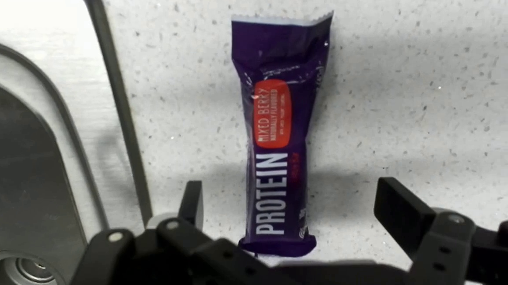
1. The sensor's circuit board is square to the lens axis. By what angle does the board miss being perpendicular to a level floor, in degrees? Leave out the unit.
67
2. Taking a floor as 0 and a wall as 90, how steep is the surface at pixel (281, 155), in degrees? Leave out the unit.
4
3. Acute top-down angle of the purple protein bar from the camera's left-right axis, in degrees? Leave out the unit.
89
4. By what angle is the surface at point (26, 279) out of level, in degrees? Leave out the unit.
7
